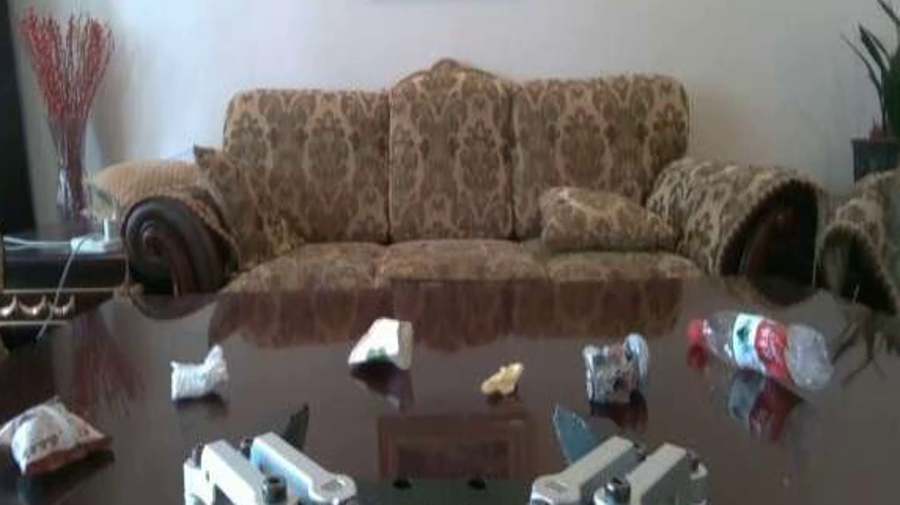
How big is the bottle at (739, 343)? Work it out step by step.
True size ≈ 21.9 cm
Opposite edges: (688, 332), (831, 364)
Size in pixels = √((831 - 688)² + (364 - 332)²) = 147 px
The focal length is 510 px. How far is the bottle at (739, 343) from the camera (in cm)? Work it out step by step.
Distance = focal length × true size / size in pixels = 510 × 21.9 / 147 = 76.0 cm
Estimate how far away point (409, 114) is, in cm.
227.2
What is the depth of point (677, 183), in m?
1.986
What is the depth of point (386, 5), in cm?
250.5
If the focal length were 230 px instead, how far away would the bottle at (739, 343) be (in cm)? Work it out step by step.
Distance = focal length × true size / size in pixels = 230 × 21.9 / 147 = 34.3 cm
